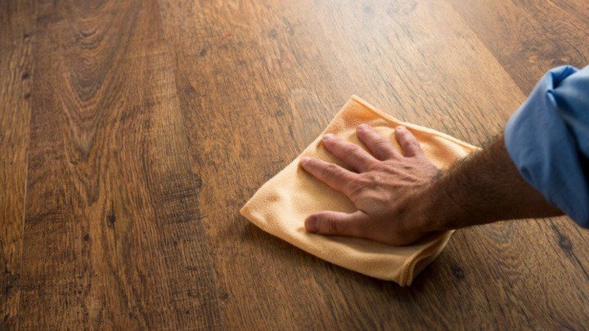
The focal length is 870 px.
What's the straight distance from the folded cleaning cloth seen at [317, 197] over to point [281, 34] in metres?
About 0.366 m.
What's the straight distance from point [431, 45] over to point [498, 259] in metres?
About 0.416 m.
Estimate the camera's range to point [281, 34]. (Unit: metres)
About 1.388 m.
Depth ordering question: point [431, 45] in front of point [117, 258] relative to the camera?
No.
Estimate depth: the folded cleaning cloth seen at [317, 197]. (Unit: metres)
About 1.125 m.
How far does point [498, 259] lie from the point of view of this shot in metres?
About 1.050 m.
